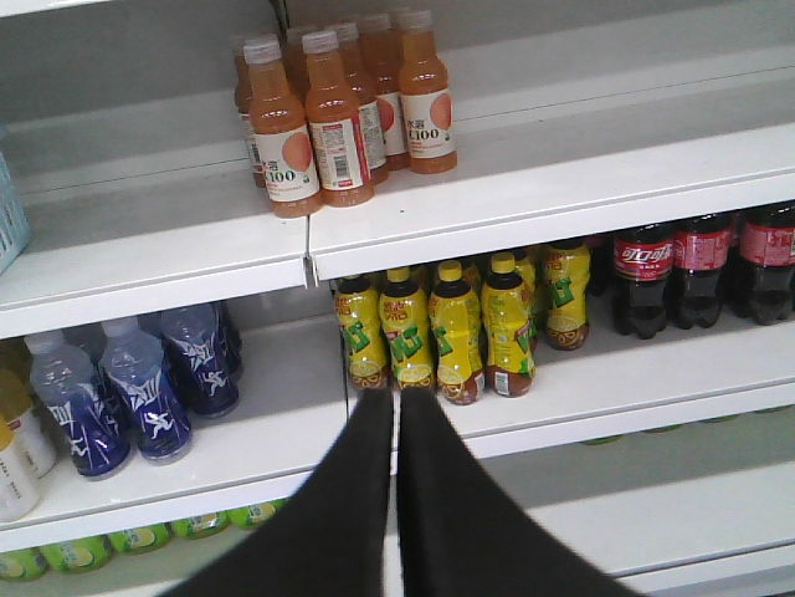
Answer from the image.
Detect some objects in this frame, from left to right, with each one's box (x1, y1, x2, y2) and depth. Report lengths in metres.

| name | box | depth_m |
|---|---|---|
| blue bottle | [25, 330, 130, 479] | 0.761 |
| green bottle | [40, 536, 113, 573] | 0.984 |
| blue bottle | [101, 317, 191, 464] | 0.770 |
| green bottle | [108, 524, 171, 555] | 0.996 |
| blue bottle | [160, 303, 238, 418] | 0.845 |
| green bottle | [170, 511, 230, 539] | 1.019 |
| orange sauce bottle | [231, 34, 266, 188] | 0.801 |
| orange sauce bottle | [243, 35, 322, 218] | 0.693 |
| orange sauce bottle | [283, 25, 318, 103] | 0.717 |
| orange sauce bottle | [302, 31, 374, 206] | 0.703 |
| orange sauce bottle | [327, 21, 389, 184] | 0.742 |
| orange sauce bottle | [359, 14, 410, 170] | 0.781 |
| yellow bottle | [379, 267, 435, 389] | 0.802 |
| orange sauce bottle | [399, 10, 457, 174] | 0.772 |
| yellow bottle | [429, 260, 484, 404] | 0.781 |
| dark cola bottle | [612, 223, 673, 340] | 0.857 |
| dark cola bottle | [666, 214, 733, 330] | 0.852 |
| dark cola bottle | [733, 200, 795, 325] | 0.888 |

